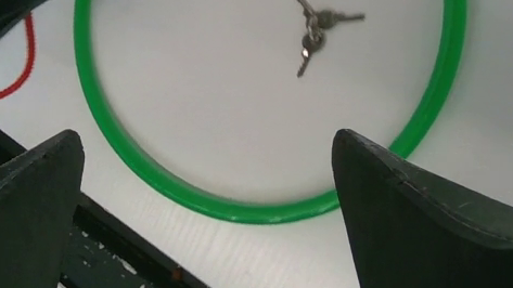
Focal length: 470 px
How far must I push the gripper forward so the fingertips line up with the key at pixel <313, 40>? approximately 14.1 cm
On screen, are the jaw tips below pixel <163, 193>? no
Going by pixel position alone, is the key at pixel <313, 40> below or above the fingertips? above
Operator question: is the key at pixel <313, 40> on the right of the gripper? yes
